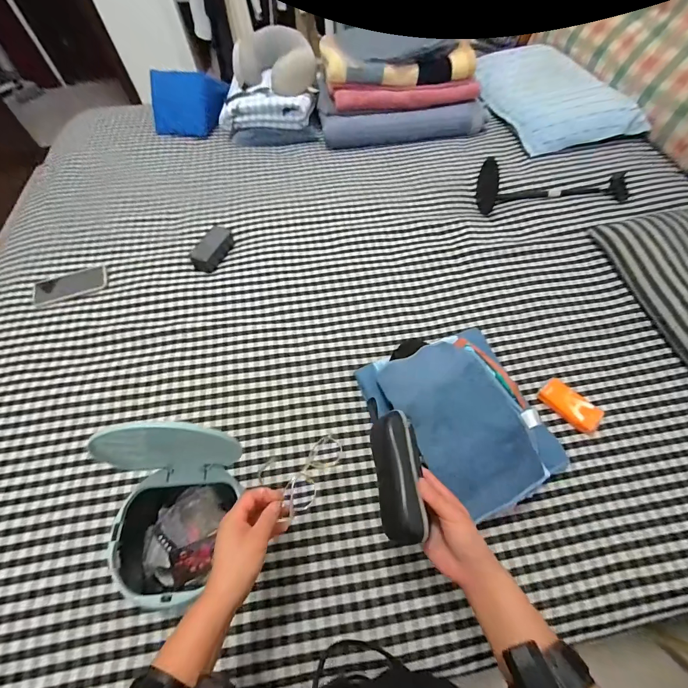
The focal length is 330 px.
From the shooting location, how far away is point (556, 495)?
0.609m

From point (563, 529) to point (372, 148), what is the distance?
1.207 m

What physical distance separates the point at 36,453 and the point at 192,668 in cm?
54.6

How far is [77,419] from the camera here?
0.663 metres

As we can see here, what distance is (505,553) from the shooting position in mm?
555

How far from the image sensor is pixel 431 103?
3.746 feet

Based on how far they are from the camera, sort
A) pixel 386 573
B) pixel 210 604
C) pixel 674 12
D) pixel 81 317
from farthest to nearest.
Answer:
pixel 674 12 → pixel 81 317 → pixel 386 573 → pixel 210 604

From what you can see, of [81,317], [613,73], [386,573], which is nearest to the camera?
[386,573]

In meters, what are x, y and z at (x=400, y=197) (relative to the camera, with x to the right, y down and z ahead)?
(0.174, -0.452, 1.013)

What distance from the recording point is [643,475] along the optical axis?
2.038 feet

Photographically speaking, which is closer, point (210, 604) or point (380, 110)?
point (210, 604)

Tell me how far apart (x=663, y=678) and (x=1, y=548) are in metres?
1.710

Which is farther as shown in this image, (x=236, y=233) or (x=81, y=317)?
(x=236, y=233)

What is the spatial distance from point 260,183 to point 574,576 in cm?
123.9

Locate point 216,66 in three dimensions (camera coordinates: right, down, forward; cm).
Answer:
(-84.1, -183.5, 218.2)

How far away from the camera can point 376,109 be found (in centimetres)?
113.2

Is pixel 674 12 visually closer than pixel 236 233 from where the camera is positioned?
No

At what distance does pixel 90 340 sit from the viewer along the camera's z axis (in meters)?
0.759

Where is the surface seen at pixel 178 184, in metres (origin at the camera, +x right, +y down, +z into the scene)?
(-0.531, -0.512, 1.060)

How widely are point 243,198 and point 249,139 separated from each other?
0.990 feet

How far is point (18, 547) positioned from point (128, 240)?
731mm

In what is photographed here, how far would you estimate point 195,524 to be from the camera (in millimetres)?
549

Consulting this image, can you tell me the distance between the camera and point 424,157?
3.667 feet
